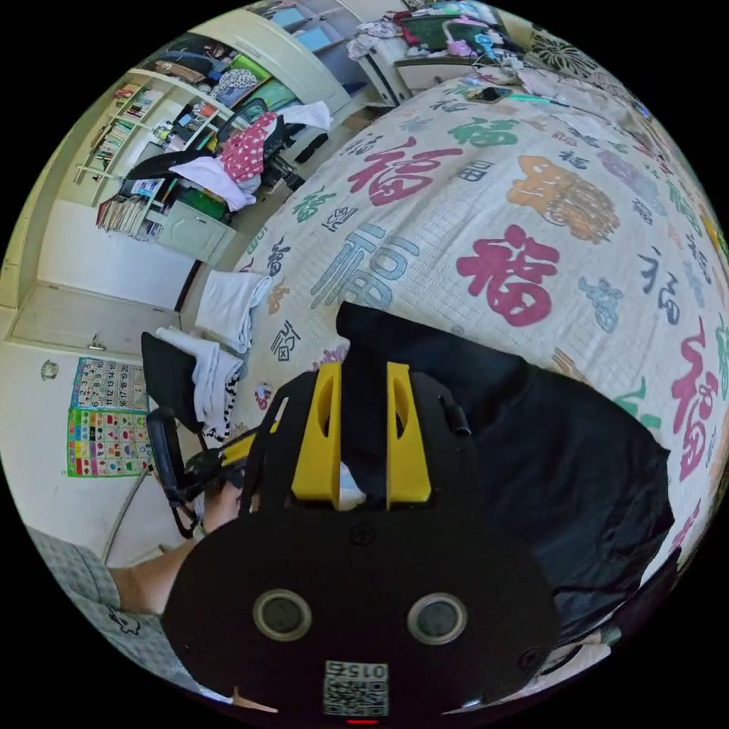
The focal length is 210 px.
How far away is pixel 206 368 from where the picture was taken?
329 millimetres

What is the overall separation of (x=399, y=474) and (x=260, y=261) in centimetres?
47.5

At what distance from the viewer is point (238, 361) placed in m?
0.358

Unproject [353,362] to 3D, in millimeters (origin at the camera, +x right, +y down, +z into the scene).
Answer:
(-16, -10, 258)

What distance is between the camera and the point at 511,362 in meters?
0.180

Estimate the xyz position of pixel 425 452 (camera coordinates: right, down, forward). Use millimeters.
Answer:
(21, 29, 70)

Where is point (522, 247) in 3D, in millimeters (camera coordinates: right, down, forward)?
(175, -138, 177)

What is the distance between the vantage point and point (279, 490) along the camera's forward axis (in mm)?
58

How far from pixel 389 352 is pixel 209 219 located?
1871 mm

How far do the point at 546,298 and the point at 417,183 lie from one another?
0.246 metres

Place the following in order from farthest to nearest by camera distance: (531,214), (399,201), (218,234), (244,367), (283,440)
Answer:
(218,234), (244,367), (399,201), (531,214), (283,440)

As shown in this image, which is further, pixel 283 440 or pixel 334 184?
pixel 334 184

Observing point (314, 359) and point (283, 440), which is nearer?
point (283, 440)

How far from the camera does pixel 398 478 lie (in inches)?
2.46

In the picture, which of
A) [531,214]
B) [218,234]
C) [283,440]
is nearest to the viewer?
[283,440]

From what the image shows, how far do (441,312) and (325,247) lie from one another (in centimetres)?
21.3

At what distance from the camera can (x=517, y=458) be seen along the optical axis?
165 mm

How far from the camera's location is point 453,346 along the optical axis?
0.670 ft

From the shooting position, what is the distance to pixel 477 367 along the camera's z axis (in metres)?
0.194

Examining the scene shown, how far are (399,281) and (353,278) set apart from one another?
0.067 meters

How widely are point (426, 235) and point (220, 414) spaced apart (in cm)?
45.0

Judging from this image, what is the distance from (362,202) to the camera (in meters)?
0.285

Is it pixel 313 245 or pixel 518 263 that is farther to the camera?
pixel 313 245
